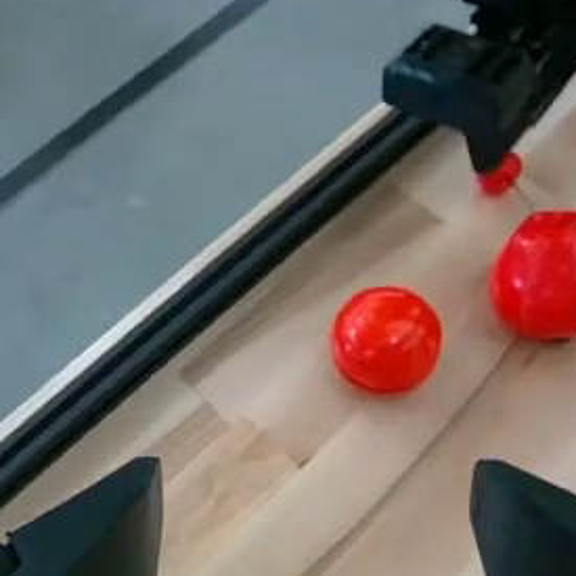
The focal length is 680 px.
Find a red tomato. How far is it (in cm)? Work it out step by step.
Pixel: (551, 279)
Edge pixels: (551, 212), (551, 338)
Size in pixels = 338 − 212 = 126 px
Physical size ≈ 6.0 cm
Distance from the camera = focal length × physical size ÷ size in pixels = 680 × 6.0 ÷ 126 = 32.4 cm
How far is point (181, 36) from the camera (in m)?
1.79
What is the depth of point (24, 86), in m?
1.80
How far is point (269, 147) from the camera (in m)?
1.56
